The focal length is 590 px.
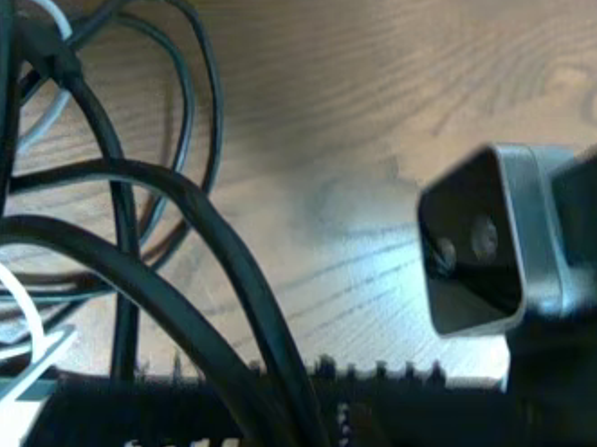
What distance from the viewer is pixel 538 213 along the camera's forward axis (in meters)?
0.123

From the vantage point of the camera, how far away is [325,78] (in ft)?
1.073

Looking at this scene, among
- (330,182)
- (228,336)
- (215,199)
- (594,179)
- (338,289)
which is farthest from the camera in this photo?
(338,289)

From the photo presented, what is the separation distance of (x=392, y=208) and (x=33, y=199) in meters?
0.234

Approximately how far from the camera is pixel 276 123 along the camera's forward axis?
1.016 ft

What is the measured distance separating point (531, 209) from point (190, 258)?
196 millimetres

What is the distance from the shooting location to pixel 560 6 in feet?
1.656

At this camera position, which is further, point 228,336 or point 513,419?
point 228,336

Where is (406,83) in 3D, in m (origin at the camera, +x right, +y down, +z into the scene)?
(0.070, -0.091, 0.379)

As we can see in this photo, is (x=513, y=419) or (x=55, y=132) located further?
(x=55, y=132)

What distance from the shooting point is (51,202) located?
0.780ft

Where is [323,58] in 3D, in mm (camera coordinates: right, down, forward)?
(14, -91, 323)

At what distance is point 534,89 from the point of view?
503 millimetres

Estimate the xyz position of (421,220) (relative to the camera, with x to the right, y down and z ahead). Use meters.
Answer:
(0.033, -0.001, 0.157)

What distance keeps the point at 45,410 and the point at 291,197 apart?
0.793 feet

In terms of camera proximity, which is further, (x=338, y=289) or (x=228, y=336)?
(x=338, y=289)

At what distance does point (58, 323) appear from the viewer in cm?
24.8

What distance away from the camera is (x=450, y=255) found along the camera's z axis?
0.475ft

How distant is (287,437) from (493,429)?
1.54 inches

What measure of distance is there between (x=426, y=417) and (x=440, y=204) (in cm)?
6.7

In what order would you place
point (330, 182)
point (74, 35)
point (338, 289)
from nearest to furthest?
point (74, 35) < point (330, 182) < point (338, 289)

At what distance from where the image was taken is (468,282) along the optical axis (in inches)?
5.45

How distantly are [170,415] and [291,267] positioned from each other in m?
0.246
